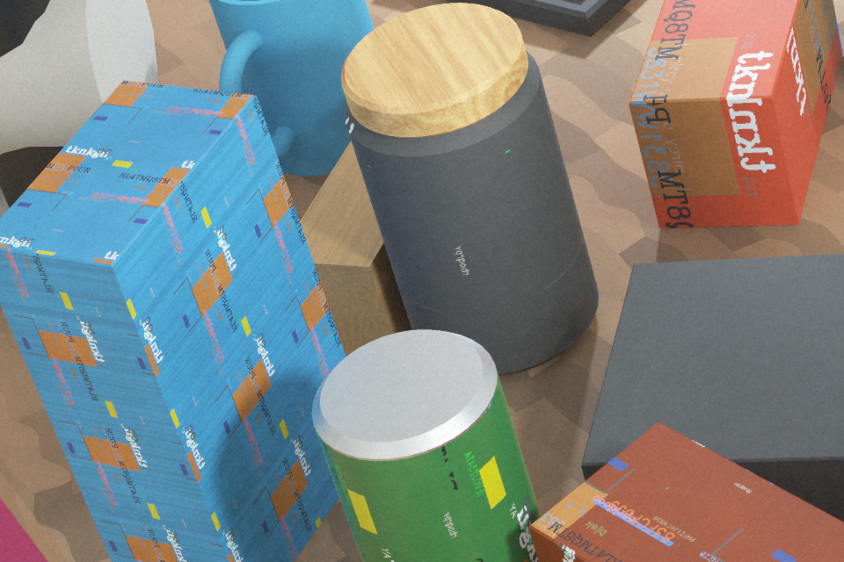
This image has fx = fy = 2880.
What distance separates the mug at pixel [294, 71] from the camera in m? Digits only.
Answer:
1.284
Find the distance between the box at pixel [734, 109] and the camera. Answer in m. Digits only.
Answer:
1.173
Distance of pixel [687, 221] from the lens in m? Digits only.
Answer:
1.218
Which one is closer up, pixel [825, 3] or pixel [178, 530]?
Answer:
pixel [178, 530]
Report the point-to-point distance between pixel [407, 285] and the box at pixel [734, 109]. Answer in m. Digits only.
Answer:
0.152
Range to the jar at pixel [469, 183] in m? Digits only.
Answer:
1.108
nearer the camera? pixel [407, 285] or pixel [136, 252]
Answer:
pixel [136, 252]
The mug at pixel [294, 71] and the jar at pixel [469, 183]: distance in m? Digits only.
Answer:
0.199
